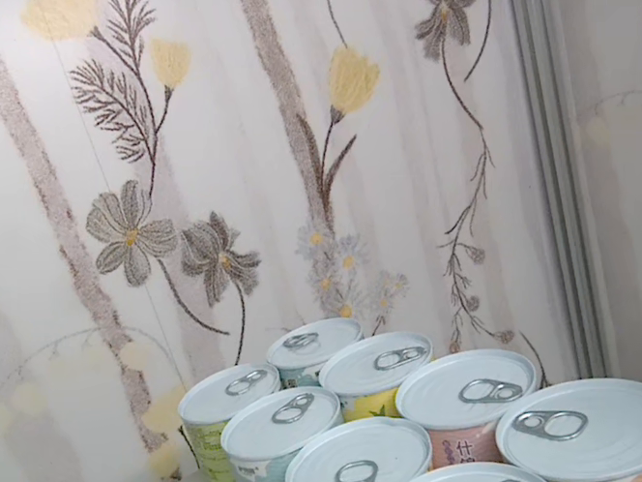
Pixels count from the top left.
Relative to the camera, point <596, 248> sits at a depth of 99.6 centimetres.
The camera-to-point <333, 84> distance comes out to 81.9 centimetres.
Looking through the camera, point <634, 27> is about 85.7 centimetres away.
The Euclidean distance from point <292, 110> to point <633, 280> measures 53.7 centimetres.
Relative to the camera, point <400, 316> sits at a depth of 88.3 centimetres.
